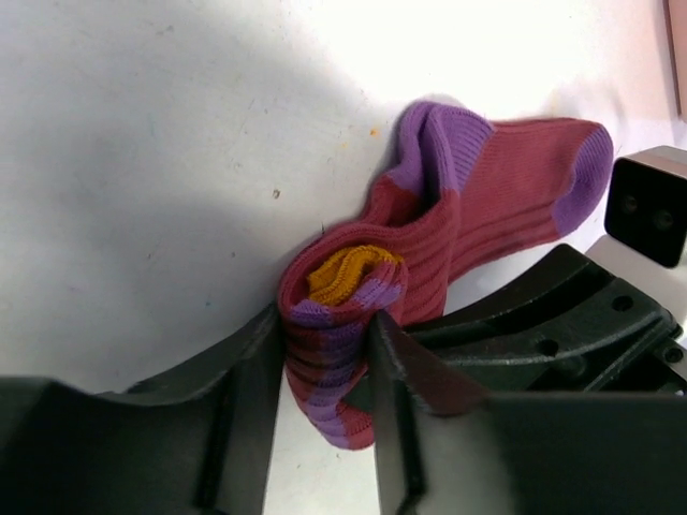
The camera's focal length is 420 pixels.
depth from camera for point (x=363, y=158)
150 mm

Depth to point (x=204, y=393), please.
69 mm

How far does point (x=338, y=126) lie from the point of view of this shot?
137 mm

